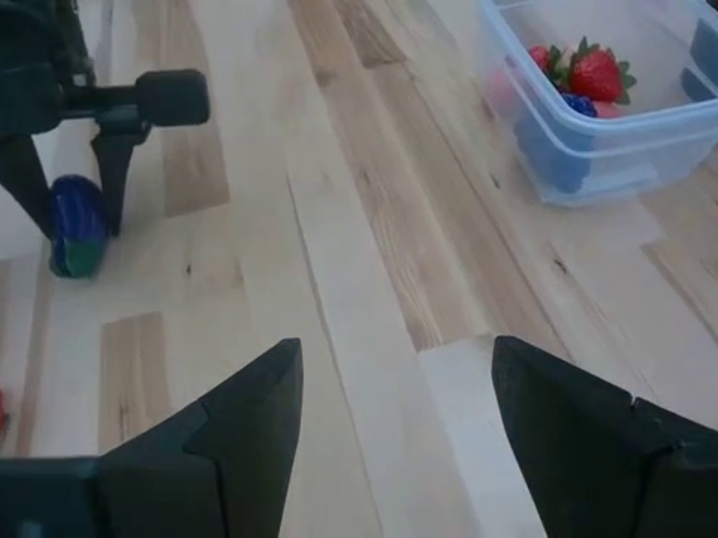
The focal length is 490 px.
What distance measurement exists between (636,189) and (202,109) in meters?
0.272

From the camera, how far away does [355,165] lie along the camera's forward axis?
358 mm

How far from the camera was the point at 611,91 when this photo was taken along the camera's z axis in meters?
0.326

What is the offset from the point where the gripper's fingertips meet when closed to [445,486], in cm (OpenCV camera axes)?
(3.2, 8.5, 12.3)

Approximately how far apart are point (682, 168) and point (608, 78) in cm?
8.0

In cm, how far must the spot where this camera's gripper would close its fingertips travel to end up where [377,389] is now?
15.9

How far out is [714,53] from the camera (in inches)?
11.19

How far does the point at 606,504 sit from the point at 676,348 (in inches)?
9.48

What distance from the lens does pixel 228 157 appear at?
0.371 meters

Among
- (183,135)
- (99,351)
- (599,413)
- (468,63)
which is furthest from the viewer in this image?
(468,63)

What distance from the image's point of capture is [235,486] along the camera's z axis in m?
0.063

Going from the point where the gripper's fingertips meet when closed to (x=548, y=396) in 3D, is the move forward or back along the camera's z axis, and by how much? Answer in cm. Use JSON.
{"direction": "back", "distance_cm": 2.7}

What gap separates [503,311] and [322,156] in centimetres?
17.6

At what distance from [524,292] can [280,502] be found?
23.4 cm

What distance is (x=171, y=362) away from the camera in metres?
0.278

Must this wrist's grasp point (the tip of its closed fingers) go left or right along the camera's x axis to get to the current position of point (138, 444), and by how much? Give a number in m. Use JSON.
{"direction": "left", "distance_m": 0.037}

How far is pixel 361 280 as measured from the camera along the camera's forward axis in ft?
0.988

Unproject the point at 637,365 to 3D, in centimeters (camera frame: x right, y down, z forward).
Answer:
(14.9, 5.2, 26.0)

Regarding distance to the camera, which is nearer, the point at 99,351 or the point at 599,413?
the point at 599,413

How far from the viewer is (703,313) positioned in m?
0.275

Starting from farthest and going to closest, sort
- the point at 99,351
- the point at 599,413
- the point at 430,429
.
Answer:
the point at 99,351 → the point at 430,429 → the point at 599,413

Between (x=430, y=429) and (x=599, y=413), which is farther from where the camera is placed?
(x=430, y=429)

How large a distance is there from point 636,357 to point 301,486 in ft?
0.621

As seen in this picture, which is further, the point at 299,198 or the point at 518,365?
the point at 299,198

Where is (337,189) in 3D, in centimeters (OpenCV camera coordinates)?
(-1.5, -5.7, 34.5)

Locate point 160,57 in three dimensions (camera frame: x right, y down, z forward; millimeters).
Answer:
(-186, -199, 454)

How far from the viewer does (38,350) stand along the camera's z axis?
287mm
